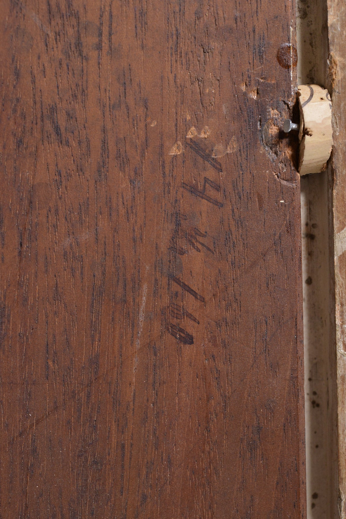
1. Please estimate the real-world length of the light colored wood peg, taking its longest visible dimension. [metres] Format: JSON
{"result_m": 0.024}
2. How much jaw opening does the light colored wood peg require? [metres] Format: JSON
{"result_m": 0.009}
